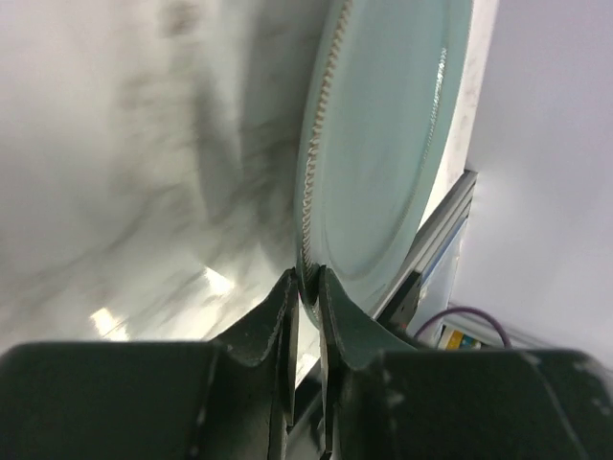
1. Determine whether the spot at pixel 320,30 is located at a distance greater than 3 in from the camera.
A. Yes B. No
A
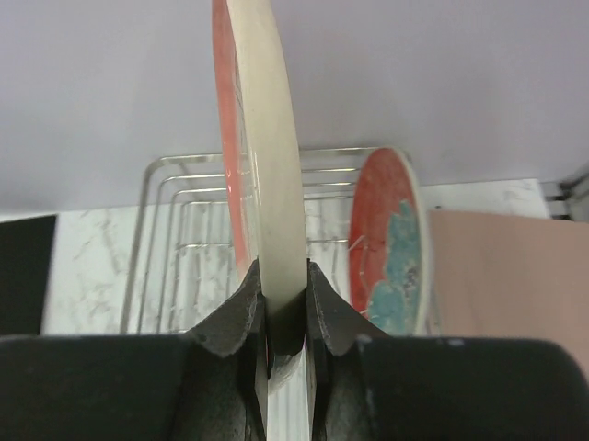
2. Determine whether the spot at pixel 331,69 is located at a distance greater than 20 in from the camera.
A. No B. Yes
A
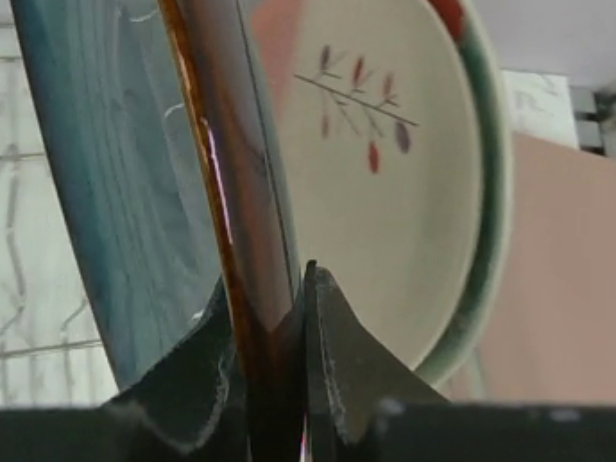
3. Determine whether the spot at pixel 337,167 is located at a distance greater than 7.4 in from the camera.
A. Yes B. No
A
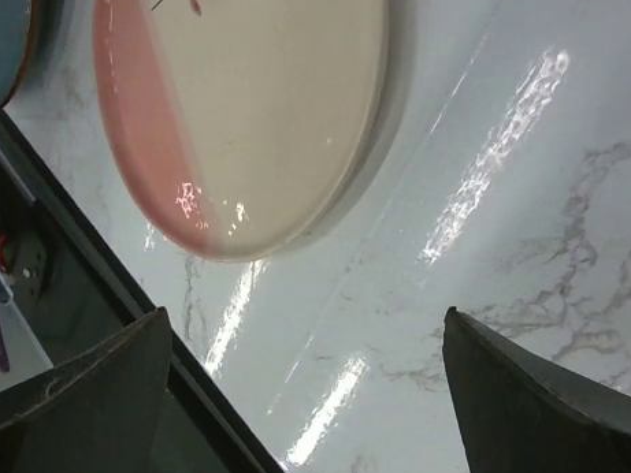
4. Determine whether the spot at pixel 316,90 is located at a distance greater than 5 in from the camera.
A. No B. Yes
B
